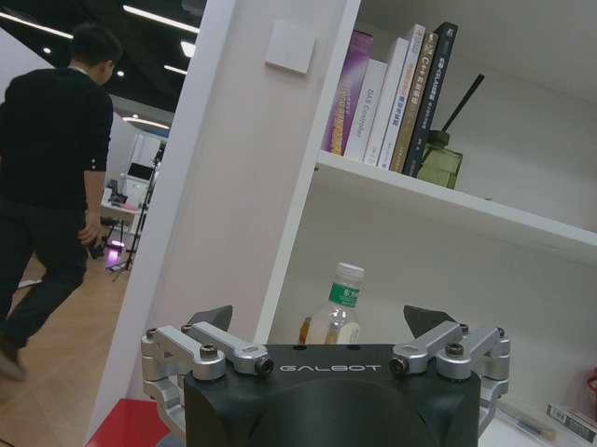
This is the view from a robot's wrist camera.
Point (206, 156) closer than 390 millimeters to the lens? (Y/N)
N.
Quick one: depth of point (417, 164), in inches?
22 inches.
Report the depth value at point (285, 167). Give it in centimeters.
74 centimeters.
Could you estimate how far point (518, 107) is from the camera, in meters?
0.77 meters.
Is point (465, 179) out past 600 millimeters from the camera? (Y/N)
Y.
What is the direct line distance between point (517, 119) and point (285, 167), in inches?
20 inches.
